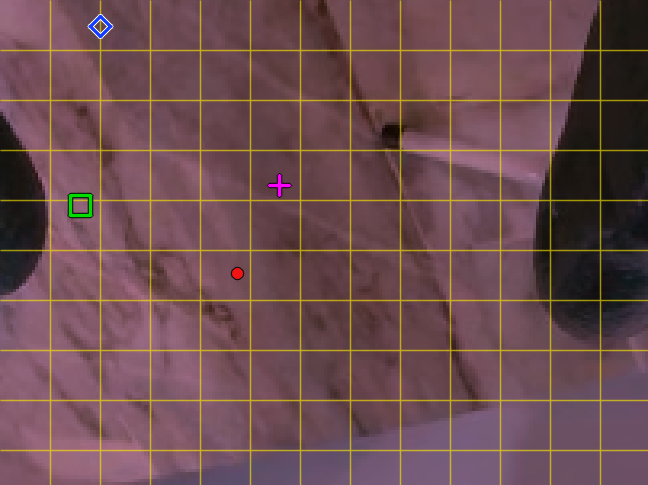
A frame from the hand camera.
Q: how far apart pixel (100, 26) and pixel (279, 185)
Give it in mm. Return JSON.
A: {"answer_mm": 273}
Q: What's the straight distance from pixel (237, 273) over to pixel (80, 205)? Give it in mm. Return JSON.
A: {"answer_mm": 231}
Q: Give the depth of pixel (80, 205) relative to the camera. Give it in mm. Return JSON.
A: {"answer_mm": 1088}
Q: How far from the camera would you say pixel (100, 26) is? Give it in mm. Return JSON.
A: {"answer_mm": 960}
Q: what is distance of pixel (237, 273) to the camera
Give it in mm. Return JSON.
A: {"answer_mm": 1058}
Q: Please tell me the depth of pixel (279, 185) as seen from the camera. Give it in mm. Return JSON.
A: {"answer_mm": 980}
